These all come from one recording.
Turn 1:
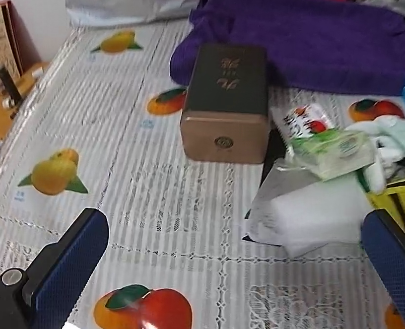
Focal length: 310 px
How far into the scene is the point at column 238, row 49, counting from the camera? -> 317 mm
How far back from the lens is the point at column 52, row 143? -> 339 mm
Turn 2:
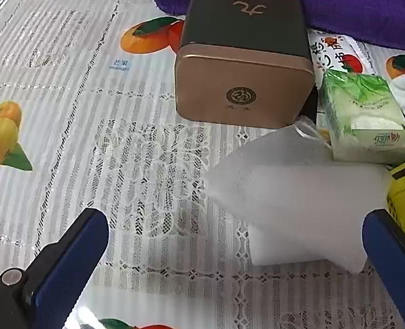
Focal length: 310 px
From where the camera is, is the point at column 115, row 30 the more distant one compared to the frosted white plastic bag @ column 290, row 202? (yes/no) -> yes
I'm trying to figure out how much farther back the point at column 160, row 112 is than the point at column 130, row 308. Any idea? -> 55 mm
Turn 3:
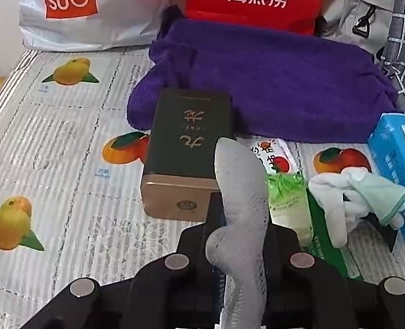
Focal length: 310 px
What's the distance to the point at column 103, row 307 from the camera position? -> 70 mm
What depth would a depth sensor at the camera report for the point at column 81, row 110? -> 367 mm
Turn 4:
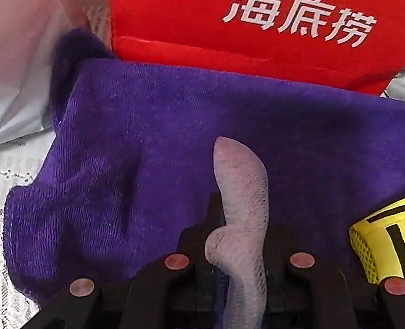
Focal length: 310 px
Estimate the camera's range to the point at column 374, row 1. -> 140 mm
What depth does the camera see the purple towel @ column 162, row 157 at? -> 194 mm
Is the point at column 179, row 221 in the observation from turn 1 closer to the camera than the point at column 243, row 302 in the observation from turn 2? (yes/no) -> no
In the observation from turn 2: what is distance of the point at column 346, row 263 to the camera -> 155 mm
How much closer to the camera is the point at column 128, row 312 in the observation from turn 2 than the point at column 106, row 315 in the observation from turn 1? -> 75 mm
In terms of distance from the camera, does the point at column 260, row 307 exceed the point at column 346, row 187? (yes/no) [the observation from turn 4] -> no
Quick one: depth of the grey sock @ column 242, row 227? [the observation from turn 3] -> 93 mm
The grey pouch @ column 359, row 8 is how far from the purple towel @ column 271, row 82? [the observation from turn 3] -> 235 mm
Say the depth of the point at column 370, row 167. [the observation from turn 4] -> 223 mm
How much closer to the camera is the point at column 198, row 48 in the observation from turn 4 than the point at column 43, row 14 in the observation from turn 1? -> 454 mm
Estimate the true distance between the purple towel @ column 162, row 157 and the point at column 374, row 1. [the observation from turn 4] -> 164 mm
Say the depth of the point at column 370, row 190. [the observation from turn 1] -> 242 mm
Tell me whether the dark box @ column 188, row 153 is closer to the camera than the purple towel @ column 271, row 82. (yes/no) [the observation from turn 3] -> yes
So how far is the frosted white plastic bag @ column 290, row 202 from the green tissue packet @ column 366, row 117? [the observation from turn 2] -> 80 mm
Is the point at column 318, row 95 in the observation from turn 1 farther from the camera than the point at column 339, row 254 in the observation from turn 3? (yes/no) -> yes
